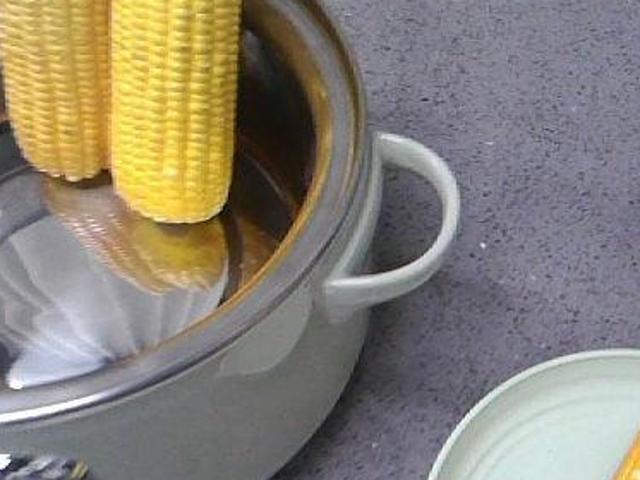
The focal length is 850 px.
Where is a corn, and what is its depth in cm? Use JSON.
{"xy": [174, 28], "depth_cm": 31.2}
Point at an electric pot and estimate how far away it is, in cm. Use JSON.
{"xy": [43, 384], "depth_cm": 25.1}
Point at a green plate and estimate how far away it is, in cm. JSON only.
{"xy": [524, 470], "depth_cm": 37.7}
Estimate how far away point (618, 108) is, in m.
0.51
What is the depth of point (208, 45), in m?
0.32
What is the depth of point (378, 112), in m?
0.50
